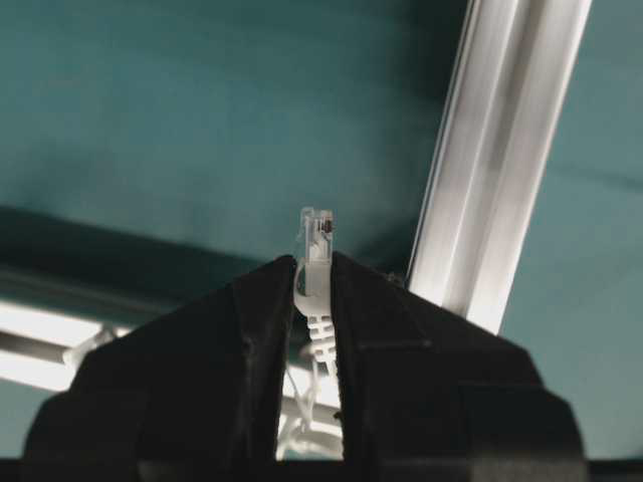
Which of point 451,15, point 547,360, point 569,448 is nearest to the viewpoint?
point 569,448

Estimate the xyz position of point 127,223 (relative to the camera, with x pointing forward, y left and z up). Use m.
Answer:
(0.239, 0.070, 0.010)

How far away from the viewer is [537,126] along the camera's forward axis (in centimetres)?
17.5

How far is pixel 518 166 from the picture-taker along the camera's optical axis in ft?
0.586

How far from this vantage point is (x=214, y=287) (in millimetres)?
241

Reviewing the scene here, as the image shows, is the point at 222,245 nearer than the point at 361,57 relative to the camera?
No

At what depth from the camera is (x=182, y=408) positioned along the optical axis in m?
0.083

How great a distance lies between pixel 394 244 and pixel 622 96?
0.086 meters

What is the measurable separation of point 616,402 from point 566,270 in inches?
2.06

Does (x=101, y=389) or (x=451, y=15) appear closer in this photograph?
(x=101, y=389)

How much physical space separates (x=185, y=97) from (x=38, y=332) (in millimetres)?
94

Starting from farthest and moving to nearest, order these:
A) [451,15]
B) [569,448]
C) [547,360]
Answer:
[547,360] → [451,15] → [569,448]

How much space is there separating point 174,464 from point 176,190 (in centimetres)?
16.4

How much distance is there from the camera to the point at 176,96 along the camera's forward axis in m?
0.224

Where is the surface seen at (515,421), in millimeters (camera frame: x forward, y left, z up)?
(80, -24, -21)

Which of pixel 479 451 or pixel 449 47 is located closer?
pixel 479 451

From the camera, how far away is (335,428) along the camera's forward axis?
207 millimetres

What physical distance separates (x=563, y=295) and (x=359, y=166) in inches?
3.26

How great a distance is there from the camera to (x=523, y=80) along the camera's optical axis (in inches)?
6.89

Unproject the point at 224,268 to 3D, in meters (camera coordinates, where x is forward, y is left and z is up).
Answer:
(0.238, 0.034, -0.007)

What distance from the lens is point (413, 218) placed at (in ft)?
0.735

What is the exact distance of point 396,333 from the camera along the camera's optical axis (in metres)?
0.104

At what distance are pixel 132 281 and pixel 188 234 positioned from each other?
0.030 m
